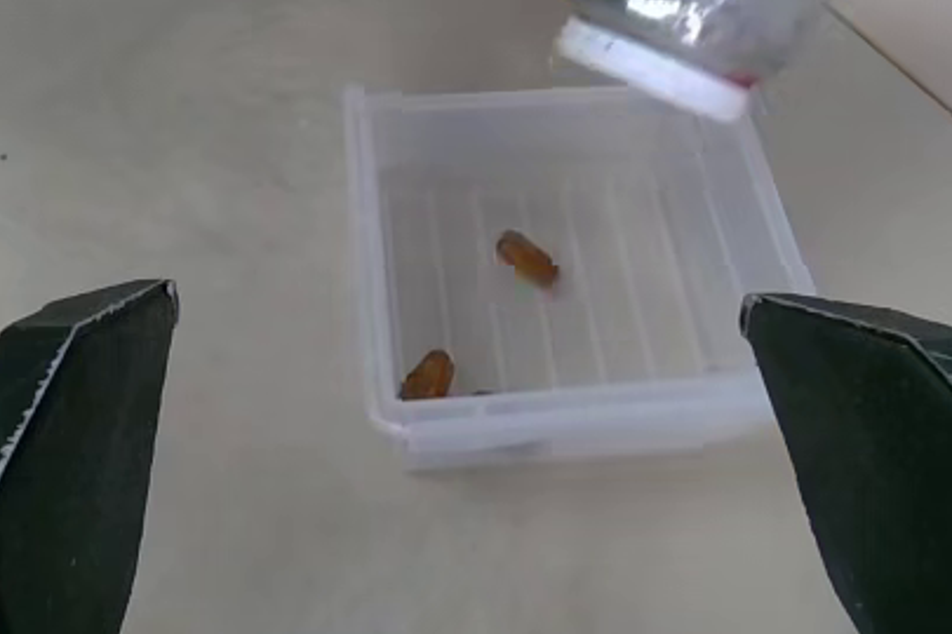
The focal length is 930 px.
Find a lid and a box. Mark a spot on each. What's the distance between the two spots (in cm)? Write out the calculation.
Lid: at (614, 52), depth ≈ 17.8 cm
Box: at (649, 203), depth ≈ 28.3 cm
Difference across the image ≈ 4.5 cm
Depth difference = 28.3 - 17.8 = 10.5 cm
Total distance = sqrt(difference across the image^2 + depth difference^2) = sqrt(4.5^2 + 10.5^2) = 11.4 cm
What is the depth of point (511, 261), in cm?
27.0
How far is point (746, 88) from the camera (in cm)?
17.6
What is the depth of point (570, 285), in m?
0.27
